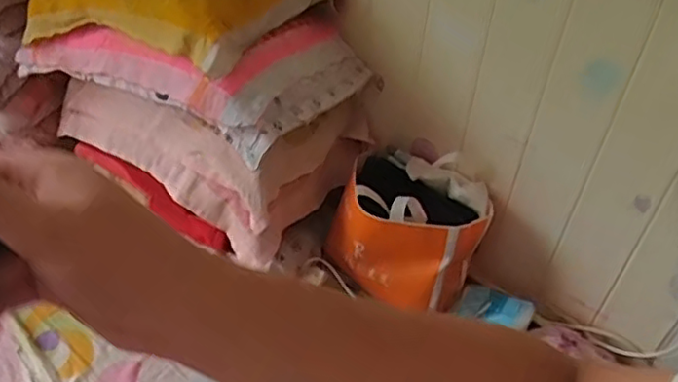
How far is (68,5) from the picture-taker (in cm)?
112.3

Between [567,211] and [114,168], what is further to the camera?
[114,168]

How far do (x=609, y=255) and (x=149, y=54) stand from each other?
872mm

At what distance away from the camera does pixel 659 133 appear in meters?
1.001

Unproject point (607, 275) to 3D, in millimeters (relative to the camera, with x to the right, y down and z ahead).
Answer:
(483, 152, 1152)

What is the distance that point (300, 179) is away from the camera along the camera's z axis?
3.811 feet

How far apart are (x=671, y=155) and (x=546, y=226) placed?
9.23 inches

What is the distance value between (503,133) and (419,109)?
18.0 centimetres

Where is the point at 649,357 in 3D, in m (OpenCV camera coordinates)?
(0.514, 0.275, 1.061)

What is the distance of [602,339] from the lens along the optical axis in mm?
1113

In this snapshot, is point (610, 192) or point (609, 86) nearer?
point (609, 86)

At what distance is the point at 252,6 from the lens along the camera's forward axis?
3.414 ft

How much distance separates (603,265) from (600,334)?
0.125m

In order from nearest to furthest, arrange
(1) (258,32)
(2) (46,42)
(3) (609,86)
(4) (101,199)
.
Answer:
(4) (101,199), (3) (609,86), (1) (258,32), (2) (46,42)

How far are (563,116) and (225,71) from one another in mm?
531

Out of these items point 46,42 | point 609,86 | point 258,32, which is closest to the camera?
point 609,86

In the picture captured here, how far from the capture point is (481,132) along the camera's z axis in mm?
1337

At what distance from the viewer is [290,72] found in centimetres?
103.4

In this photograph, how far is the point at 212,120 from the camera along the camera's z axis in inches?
39.27

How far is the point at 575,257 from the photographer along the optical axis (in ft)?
3.824

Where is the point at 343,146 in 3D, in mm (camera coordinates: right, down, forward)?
(8, -85, 1223)

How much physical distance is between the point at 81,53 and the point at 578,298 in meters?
1.013

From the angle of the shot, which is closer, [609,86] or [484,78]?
[609,86]
